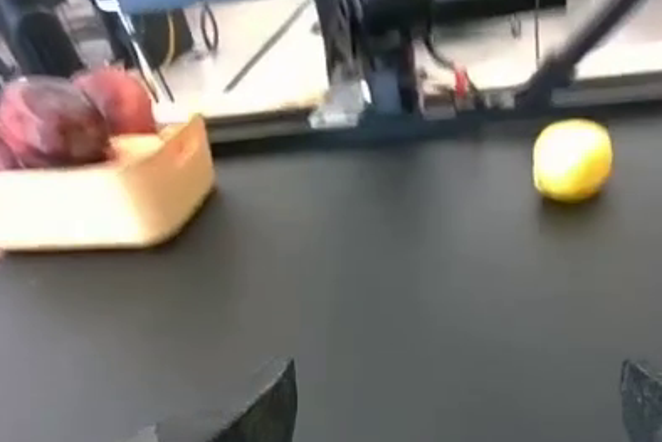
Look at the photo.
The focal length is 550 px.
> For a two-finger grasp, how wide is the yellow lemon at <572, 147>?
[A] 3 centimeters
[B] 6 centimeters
B
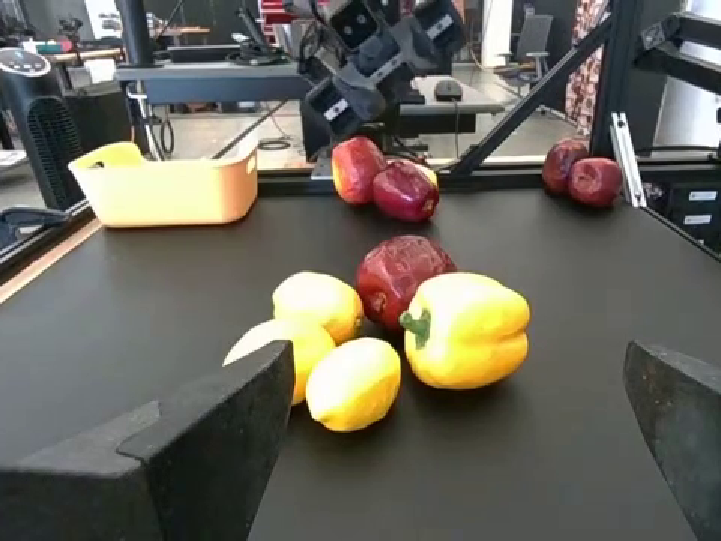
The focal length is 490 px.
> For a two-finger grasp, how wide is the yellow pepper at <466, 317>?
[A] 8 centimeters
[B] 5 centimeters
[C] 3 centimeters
A
